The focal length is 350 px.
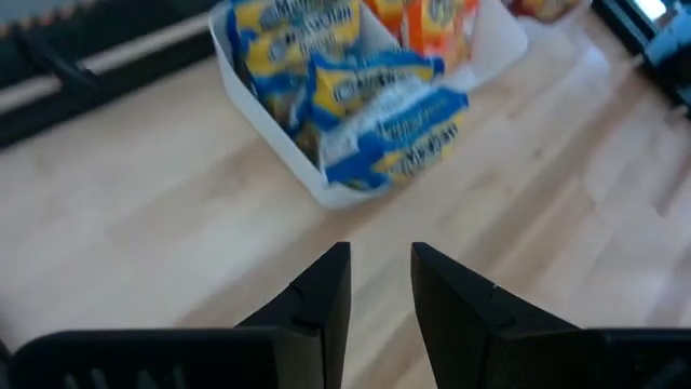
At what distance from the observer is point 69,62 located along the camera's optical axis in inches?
10.97

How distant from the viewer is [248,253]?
310 millimetres

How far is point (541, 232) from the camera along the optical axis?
1.366 feet

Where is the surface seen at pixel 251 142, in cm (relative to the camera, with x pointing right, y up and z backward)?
(-9.5, 5.4, -34.2)

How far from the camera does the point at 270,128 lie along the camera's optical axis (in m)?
0.307

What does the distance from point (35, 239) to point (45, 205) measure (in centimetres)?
2.7

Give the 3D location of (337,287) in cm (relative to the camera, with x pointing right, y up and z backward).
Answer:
(-0.2, -1.9, -7.5)

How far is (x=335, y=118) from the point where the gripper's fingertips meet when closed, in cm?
19.3

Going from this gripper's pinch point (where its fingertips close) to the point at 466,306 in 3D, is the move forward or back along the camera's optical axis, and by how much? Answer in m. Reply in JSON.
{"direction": "back", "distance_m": 0.043}

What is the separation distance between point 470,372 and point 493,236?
358mm

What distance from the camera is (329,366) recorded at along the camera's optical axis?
6.7 centimetres

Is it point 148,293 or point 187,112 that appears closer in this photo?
point 148,293

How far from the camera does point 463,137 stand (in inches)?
16.68

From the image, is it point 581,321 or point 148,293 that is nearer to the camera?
point 148,293

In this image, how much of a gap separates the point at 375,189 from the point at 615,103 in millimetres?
492

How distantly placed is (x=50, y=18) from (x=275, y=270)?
0.299 m

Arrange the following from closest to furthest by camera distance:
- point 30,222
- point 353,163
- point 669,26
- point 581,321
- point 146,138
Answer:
point 353,163, point 30,222, point 146,138, point 581,321, point 669,26

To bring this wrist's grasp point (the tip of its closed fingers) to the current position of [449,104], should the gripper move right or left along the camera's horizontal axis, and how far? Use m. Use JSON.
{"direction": "right", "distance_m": 0.075}

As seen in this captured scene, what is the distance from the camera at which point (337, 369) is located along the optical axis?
0.075 metres

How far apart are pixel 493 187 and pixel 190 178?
331mm

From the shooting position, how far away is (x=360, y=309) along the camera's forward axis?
12.80 inches

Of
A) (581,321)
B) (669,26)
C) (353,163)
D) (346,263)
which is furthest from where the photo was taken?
(669,26)

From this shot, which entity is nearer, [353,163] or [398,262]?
[353,163]

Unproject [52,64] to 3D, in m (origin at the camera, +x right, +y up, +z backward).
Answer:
(-0.234, 0.105, -0.273)

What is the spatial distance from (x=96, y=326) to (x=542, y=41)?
64.7 cm

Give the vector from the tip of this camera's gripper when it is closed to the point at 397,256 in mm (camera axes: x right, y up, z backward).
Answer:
(39, -40, -243)

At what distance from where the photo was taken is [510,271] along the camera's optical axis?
387 mm
